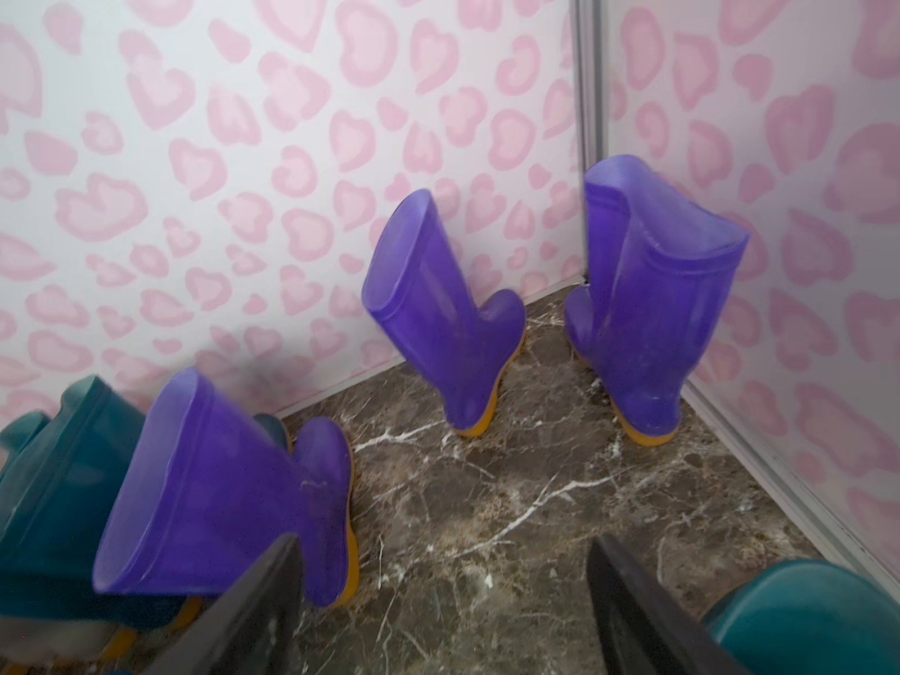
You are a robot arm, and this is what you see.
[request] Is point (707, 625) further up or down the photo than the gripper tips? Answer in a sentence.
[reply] In the photo, point (707, 625) appears further down.
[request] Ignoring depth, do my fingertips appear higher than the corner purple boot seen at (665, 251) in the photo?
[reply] No.
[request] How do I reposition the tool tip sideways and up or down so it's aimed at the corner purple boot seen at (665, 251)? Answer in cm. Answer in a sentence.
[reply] I'd say 15 centimetres to the right and 2 centimetres up.
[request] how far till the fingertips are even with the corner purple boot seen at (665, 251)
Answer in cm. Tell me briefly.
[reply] 19 centimetres along the approach axis.
